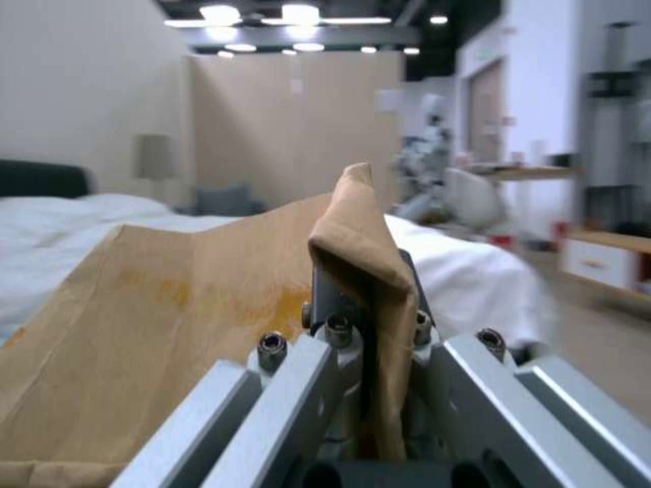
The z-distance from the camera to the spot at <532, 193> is 3.864 m.
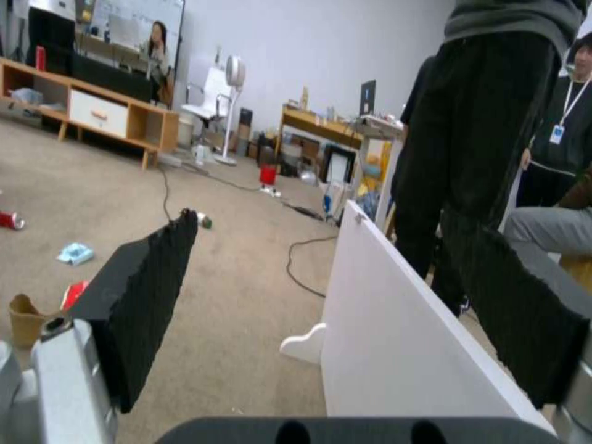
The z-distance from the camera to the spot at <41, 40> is 2.685 m.
